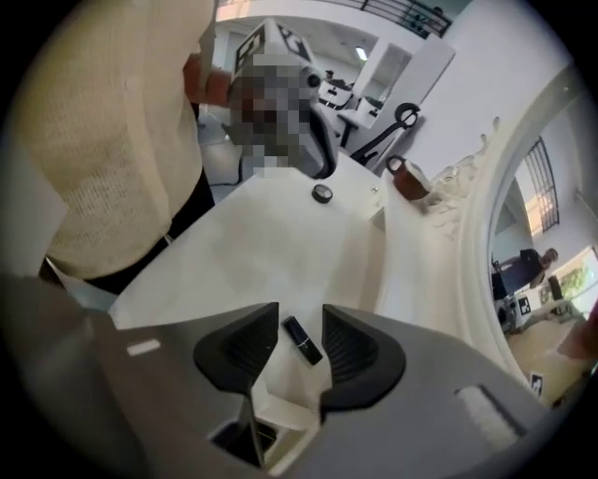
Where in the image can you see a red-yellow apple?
No red-yellow apple in view, so I can't say.
Depth reading at the black lipstick tube?
6.4 inches.
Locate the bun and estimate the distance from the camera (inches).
I can't spot any bun.
